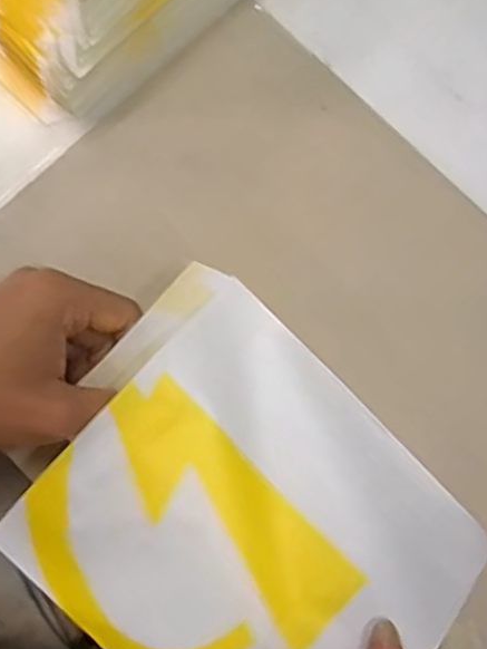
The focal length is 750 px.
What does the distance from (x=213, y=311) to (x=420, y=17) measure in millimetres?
247

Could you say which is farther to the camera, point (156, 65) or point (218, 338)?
point (156, 65)

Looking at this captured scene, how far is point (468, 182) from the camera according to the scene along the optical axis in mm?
442

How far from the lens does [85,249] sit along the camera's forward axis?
41.4cm

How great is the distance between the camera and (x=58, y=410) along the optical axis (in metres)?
0.326

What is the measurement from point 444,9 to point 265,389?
277mm

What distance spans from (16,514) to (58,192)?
0.582 ft

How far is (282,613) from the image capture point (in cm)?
32.5

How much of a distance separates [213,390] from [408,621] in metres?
0.126

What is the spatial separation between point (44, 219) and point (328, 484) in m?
0.211

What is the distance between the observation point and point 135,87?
0.427m

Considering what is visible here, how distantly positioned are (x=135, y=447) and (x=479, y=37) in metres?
0.322

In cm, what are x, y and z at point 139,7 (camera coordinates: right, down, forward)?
(-5.2, -15.9, 36.5)

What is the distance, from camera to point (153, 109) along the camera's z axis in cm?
42.1

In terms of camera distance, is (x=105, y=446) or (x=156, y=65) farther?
(x=156, y=65)

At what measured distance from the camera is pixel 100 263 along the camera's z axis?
41.5cm

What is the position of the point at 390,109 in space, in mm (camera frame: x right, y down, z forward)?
(85, -126, 444)

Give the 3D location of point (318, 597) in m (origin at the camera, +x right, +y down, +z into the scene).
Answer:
(0.030, 0.115, 0.328)

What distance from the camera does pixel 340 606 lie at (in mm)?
329

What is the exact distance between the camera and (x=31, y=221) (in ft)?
1.348
